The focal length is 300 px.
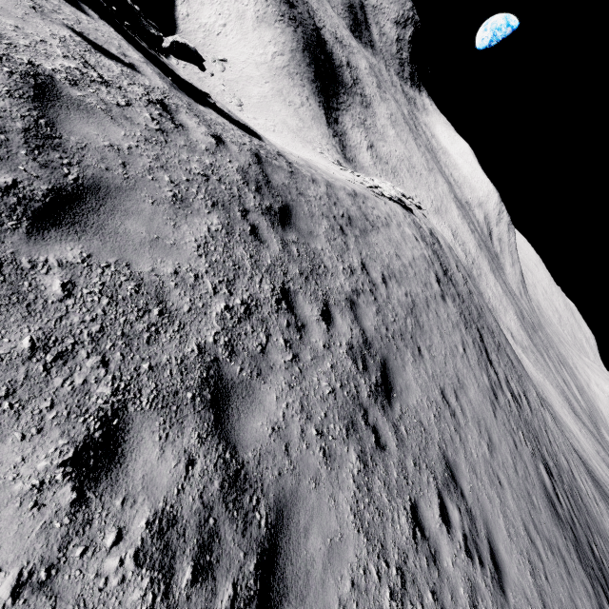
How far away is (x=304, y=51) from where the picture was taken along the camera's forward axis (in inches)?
2586

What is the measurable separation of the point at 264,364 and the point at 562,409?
3224 inches

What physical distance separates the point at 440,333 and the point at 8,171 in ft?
37.7

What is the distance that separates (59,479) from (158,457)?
2.23 feet

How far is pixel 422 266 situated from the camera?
14.2 metres

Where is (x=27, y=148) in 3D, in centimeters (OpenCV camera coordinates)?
(-280, -157, 307)

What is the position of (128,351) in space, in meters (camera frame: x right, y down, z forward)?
(-1.65, 0.44, 2.86)

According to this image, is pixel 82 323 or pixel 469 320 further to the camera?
pixel 469 320

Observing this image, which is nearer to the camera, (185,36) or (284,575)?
(284,575)

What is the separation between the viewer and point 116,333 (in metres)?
2.86

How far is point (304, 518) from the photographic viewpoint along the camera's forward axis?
3.38m

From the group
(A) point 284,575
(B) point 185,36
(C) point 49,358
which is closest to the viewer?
(C) point 49,358

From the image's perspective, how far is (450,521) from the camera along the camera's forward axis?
18.2ft

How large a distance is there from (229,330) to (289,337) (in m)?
1.10

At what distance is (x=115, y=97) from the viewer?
453 centimetres

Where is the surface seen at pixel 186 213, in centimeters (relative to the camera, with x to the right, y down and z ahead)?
(-167, -129, 434)

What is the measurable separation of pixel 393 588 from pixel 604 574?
1520 centimetres

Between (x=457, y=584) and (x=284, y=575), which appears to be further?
(x=457, y=584)

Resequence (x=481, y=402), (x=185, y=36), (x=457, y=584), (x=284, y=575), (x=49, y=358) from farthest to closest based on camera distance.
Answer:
(x=185, y=36) → (x=481, y=402) → (x=457, y=584) → (x=284, y=575) → (x=49, y=358)

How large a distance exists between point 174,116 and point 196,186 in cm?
175

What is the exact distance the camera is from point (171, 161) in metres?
4.64

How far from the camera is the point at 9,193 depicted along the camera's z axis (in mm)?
2756

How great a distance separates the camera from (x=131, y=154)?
13.4 feet
